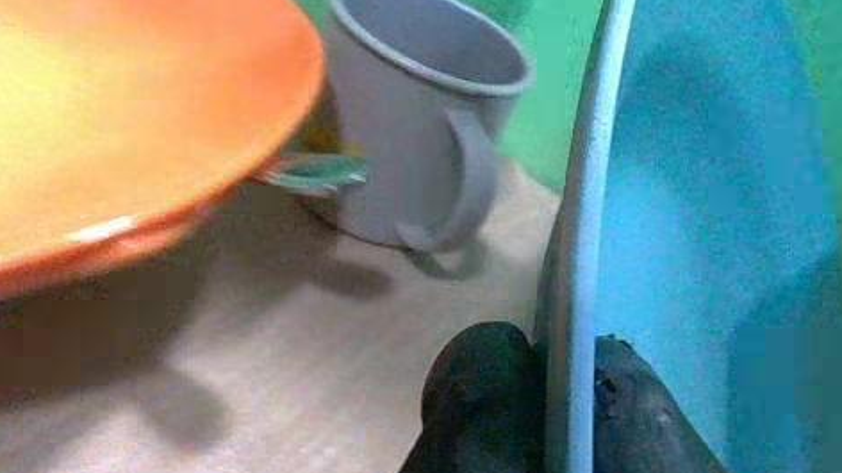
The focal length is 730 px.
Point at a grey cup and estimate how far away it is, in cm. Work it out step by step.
Pixel: (418, 113)
Edges: (330, 109), (506, 118)
Apparent size = √((506 − 330)² + (118 − 109)²) = 176 px
Physical size ≈ 6.4 cm
Distance from the camera = focal length × physical size / apparent size = 730 × 6.4 / 176 = 26.5 cm
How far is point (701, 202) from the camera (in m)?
0.181
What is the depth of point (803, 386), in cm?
22.1
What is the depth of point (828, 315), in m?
0.224
